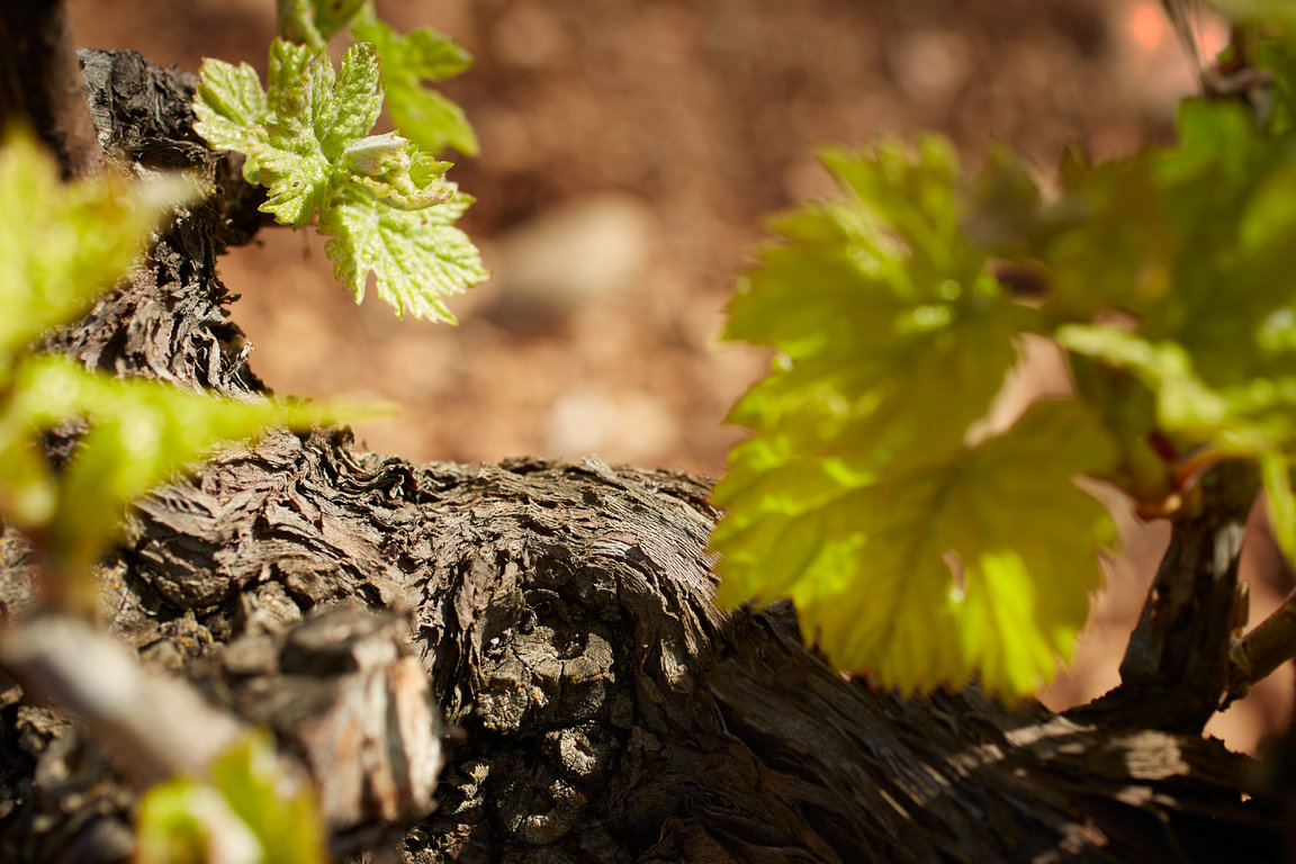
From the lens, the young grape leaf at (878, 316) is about 0.126 m away.
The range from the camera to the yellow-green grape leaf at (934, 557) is 0.135 m.
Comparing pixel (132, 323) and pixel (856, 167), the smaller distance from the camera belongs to pixel (856, 167).
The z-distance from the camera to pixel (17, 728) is 0.154 m.
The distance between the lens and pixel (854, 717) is 0.163 m.
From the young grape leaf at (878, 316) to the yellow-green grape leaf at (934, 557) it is 0.033 m.
